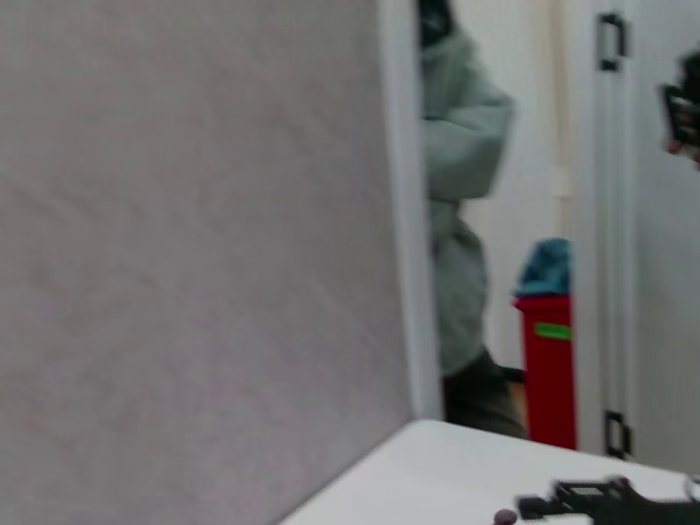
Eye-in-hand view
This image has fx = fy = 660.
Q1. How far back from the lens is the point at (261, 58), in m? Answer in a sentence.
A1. In camera coordinates, the point at (261, 58) has a depth of 0.641 metres.

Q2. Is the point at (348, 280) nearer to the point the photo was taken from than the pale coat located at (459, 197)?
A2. Yes.

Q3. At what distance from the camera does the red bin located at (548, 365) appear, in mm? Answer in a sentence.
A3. The camera is separated from the red bin located at (548, 365) by 1675 millimetres.

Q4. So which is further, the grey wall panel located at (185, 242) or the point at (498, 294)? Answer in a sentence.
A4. Between the grey wall panel located at (185, 242) and the point at (498, 294), the greater distance from the camera belongs to the point at (498, 294).

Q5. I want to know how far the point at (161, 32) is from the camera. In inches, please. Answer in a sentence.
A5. The estimated depth of the point at (161, 32) from the camera is 21.9 inches.

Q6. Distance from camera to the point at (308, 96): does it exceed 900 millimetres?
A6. No.

